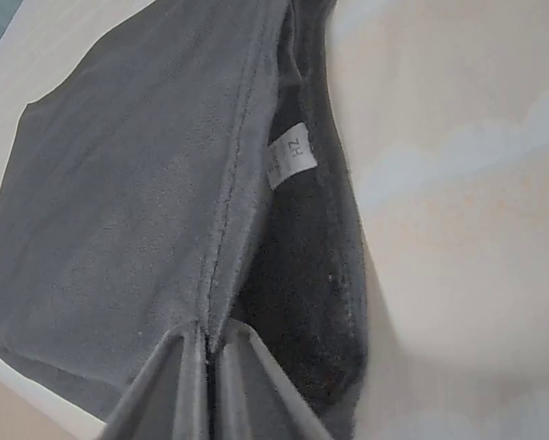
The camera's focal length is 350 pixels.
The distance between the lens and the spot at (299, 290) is 11 cm.
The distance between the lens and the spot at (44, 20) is 49 cm.
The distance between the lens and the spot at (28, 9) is 68 cm.
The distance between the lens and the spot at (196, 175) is 14 cm.
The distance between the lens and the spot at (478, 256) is 9 cm.
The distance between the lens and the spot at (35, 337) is 17 cm.
